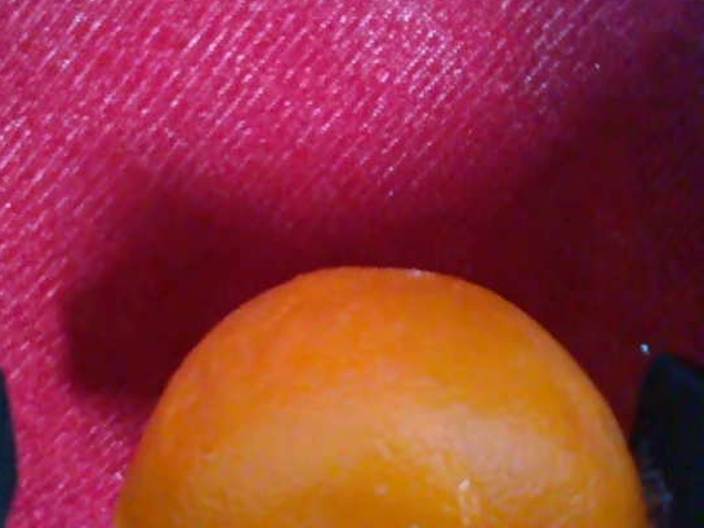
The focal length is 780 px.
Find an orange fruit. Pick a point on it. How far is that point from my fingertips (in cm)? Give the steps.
Where the fingertips would meet: at (319, 413), depth ≈ 12.4 cm
Orange fruit: at (382, 412), depth ≈ 9.1 cm
Forward = object depth - fingertip depth = 9.1 - 12.4 = -3.3 cm
Right of the fingertips ≈ 0.6 cm
Down from the fingertips ≈ -0.8 cm
Distance = √(forward² + right² + down²) = √((-3.3)² + 0.6² + (-0.8)²) = 3.4 cm
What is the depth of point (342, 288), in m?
0.11
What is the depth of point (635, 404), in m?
0.15
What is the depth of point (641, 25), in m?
0.12
